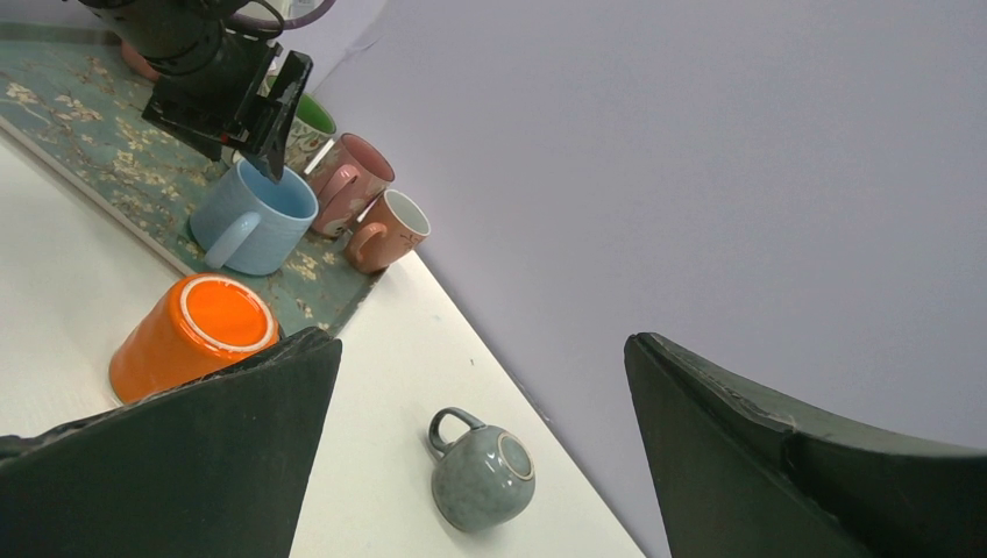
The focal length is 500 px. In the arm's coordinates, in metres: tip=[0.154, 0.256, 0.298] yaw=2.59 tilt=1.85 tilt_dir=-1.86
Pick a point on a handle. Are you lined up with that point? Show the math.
Handle: at (238, 231)
Going straight down, the gripper lands: below the picture
Error right in the picture ~ -0.101 m
Error up in the picture ~ 0.303 m
Picture right, in the arm's axes = (cos(yaw), sin(yaw)) = (cos(2.59), sin(2.59)) = (-0.852, 0.524)
Picture up, in the arm's axes = (-sin(yaw), cos(yaw)) = (-0.524, -0.852)
Move = error right * picture right + error up * picture up = -0.101 * (-0.852, 0.524) + 0.303 * (-0.524, -0.852) = (-0.073, -0.311) m
Goal = tip + move = (0.154, 0.256) + (-0.073, -0.311) = (0.081, -0.055) m
Distance to move = sqrt((-0.073)**2 + (-0.311)**2) = 0.319 m
Lined up (within 0.02 m)? 0.319 >= 0.02, so no
